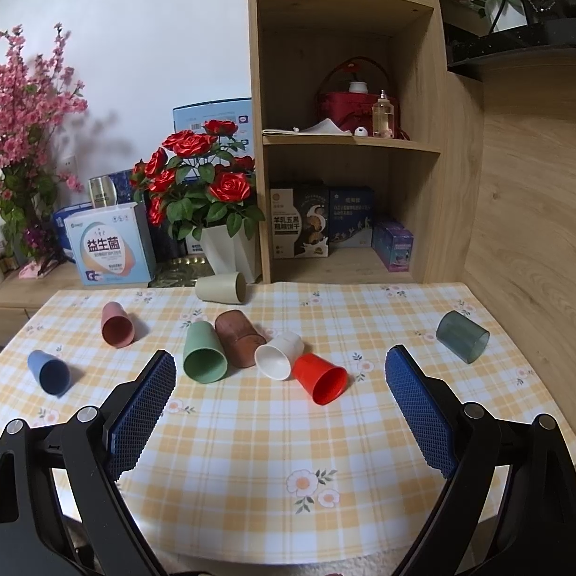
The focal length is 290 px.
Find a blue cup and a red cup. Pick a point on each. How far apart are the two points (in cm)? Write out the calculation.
Blue cup: pixel (51, 373), depth ≈ 38.5 cm
Red cup: pixel (325, 388), depth ≈ 40.7 cm
Difference across the image ≈ 47.9 cm
Depth difference = 40.7 - 38.5 = 2.2 cm
Straight-line distance = √(difference across the image² + depth difference²) = √(47.9² + 2.2²) = 48.0 cm
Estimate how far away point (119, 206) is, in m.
0.722
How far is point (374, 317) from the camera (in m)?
0.576
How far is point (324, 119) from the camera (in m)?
0.703
